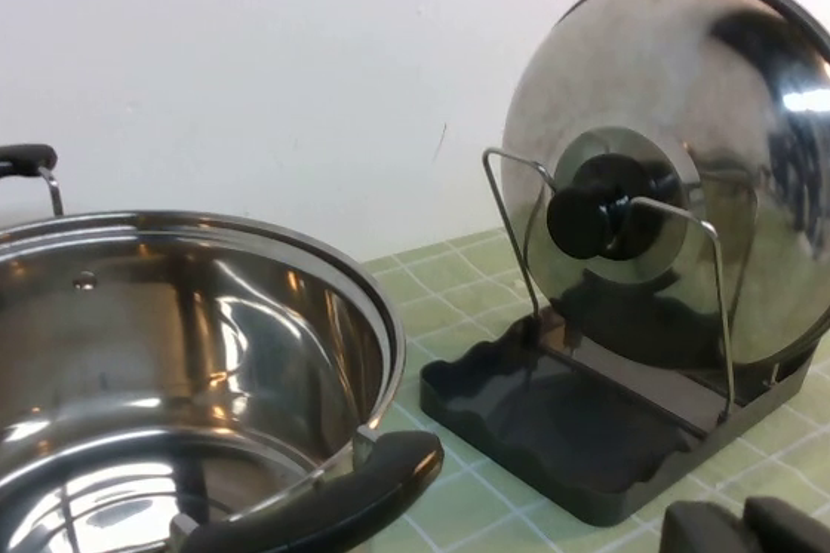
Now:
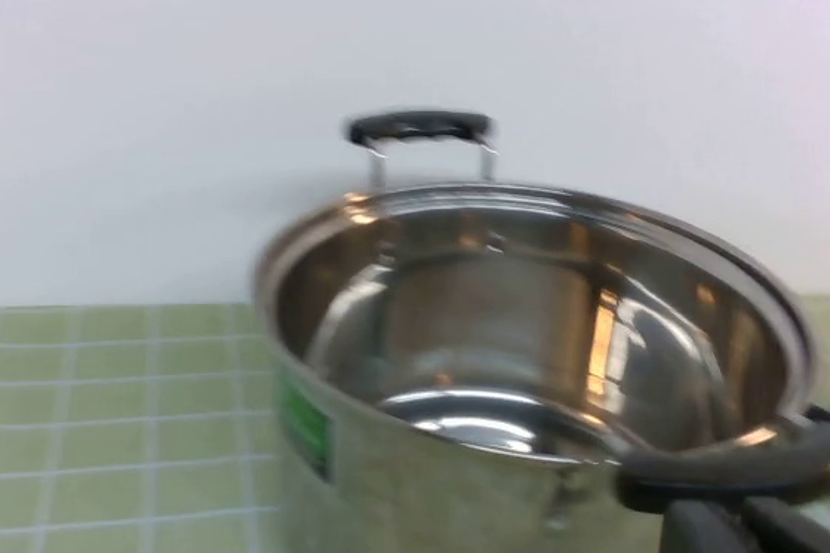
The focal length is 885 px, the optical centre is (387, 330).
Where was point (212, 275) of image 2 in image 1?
out of view
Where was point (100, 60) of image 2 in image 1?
out of view
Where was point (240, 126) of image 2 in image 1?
out of view
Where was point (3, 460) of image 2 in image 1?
out of view
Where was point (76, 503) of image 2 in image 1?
out of view
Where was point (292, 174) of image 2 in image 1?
out of view
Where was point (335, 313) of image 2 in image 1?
out of view
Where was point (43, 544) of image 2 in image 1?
out of view
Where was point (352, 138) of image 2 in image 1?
out of view
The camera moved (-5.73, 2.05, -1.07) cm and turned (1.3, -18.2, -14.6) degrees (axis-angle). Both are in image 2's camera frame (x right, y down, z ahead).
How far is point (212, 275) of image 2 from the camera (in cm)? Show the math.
In image 1: out of view, so can't triangulate
Estimated depth ~ 62.4 cm
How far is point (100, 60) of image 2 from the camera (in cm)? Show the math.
In image 1: out of view, so can't triangulate
Estimated depth ~ 53.0 cm
